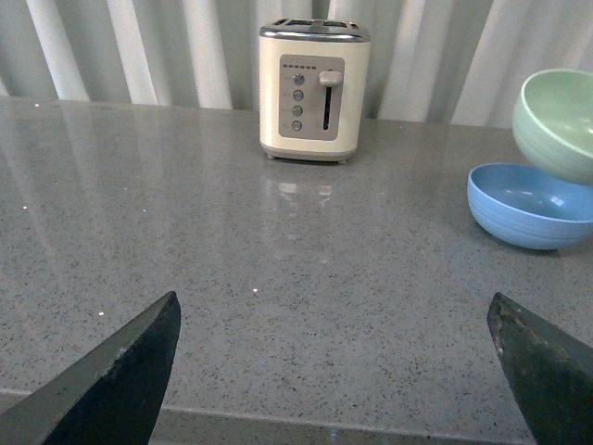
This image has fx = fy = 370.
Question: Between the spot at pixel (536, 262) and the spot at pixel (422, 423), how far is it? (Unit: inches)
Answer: 9 in.

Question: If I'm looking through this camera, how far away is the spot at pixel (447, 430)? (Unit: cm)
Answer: 22 cm.

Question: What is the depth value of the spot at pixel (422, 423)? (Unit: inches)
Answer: 9 in.

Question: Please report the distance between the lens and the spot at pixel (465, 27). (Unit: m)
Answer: 0.70 m.

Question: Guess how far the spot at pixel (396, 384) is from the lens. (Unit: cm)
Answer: 25 cm.

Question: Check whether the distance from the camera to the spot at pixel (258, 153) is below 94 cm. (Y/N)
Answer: Y.

